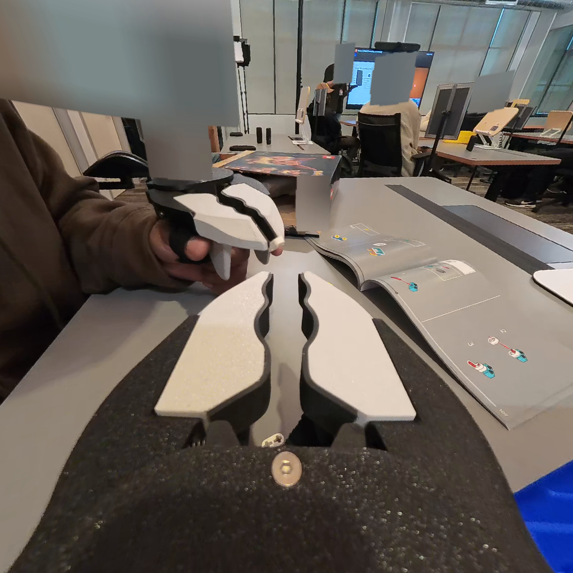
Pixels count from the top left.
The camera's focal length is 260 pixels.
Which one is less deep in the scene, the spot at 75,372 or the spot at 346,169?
The spot at 75,372.
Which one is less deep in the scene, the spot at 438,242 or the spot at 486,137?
The spot at 438,242.
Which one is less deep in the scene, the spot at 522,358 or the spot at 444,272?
The spot at 522,358.
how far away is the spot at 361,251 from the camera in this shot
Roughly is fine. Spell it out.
Thirty-five centimetres.
